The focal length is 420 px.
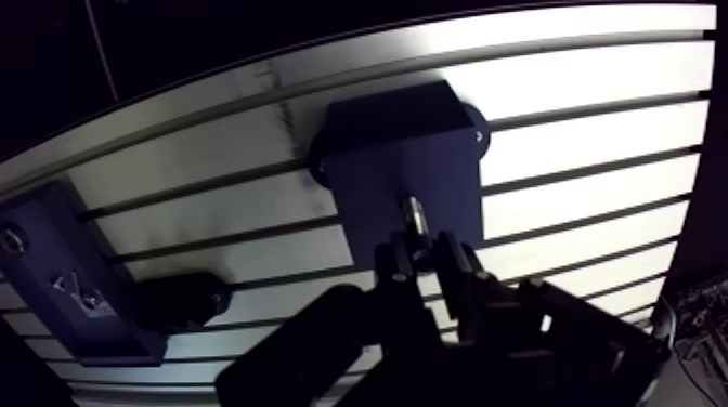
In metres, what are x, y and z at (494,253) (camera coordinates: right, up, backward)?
(0.119, -0.038, -0.323)

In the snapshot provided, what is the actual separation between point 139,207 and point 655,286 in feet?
1.664

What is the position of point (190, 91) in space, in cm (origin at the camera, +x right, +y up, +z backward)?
(-10.1, 7.4, -24.5)

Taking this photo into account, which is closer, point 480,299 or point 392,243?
point 480,299

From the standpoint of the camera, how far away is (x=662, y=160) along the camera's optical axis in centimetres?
26.9

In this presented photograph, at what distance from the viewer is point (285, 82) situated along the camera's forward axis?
24.3 cm

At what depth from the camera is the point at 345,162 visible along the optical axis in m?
0.195

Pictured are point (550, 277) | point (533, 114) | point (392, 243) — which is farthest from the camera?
point (550, 277)

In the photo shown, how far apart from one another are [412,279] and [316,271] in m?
0.212

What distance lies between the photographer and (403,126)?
0.200 m

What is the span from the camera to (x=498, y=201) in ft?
0.962

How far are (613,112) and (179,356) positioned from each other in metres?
0.472

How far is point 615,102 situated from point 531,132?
0.247 ft

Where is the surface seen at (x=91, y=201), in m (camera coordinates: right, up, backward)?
(-0.211, 0.005, -0.295)

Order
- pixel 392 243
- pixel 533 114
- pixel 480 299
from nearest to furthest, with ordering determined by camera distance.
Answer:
pixel 480 299 → pixel 392 243 → pixel 533 114

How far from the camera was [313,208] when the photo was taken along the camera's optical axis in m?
0.297

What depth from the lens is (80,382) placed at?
475mm

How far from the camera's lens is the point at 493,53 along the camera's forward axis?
23.6cm

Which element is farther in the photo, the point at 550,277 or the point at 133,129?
the point at 550,277

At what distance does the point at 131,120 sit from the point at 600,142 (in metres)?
0.335

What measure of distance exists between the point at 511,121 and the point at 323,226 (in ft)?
0.509

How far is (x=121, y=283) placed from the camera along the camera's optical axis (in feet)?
1.112

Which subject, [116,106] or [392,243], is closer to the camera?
[392,243]
